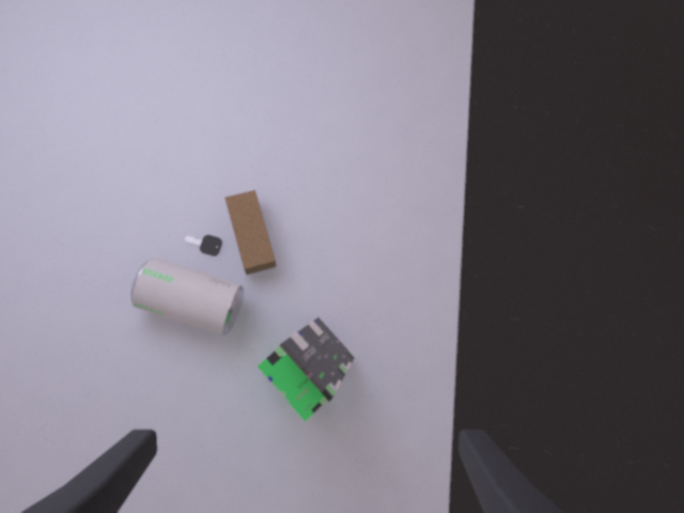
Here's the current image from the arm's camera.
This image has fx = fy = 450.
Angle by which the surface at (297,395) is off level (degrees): 0°
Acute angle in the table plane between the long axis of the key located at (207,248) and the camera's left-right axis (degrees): 15°
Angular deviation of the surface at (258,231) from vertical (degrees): 90°
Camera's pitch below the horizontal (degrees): 74°
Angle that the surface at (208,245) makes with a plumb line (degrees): 90°
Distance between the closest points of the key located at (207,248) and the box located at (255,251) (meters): 0.019 m
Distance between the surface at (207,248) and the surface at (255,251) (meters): 0.077 m
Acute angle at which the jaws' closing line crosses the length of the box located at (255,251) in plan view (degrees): 73°
